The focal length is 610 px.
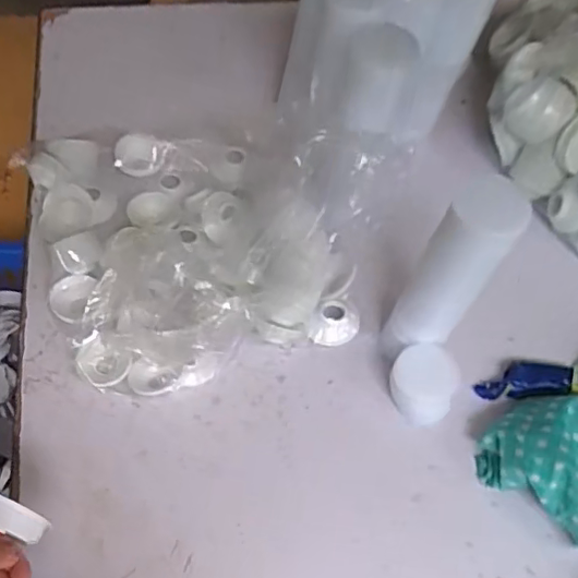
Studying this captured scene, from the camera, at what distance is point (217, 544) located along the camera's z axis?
20.77 inches

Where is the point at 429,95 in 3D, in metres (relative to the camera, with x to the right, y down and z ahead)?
(0.145, -0.200, 0.809)

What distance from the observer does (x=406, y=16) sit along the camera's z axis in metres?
0.68

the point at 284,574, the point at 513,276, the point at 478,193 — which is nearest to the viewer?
the point at 284,574

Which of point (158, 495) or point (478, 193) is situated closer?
point (158, 495)

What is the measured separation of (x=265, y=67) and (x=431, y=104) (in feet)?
0.87

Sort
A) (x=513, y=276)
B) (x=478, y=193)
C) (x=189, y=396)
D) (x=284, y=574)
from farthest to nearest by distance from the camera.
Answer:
(x=513, y=276) → (x=478, y=193) → (x=189, y=396) → (x=284, y=574)

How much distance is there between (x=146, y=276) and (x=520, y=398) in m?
0.39

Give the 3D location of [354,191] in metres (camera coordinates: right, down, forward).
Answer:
(0.056, -0.082, 0.652)

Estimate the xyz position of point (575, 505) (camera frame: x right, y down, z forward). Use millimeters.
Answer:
(245, 194, 554)

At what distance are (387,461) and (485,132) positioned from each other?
1.637 feet

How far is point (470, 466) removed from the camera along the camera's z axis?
24.07 inches

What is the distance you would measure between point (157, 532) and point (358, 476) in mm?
200

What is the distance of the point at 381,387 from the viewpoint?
64.1 cm

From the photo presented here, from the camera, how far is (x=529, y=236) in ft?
2.75

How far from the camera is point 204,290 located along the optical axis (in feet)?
1.85

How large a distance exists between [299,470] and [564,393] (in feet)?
0.92

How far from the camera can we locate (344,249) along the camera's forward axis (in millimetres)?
716

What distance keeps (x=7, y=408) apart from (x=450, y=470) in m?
0.76

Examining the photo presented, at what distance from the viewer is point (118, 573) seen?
1.616 feet

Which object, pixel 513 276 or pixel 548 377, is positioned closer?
pixel 548 377

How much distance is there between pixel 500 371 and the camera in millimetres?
684
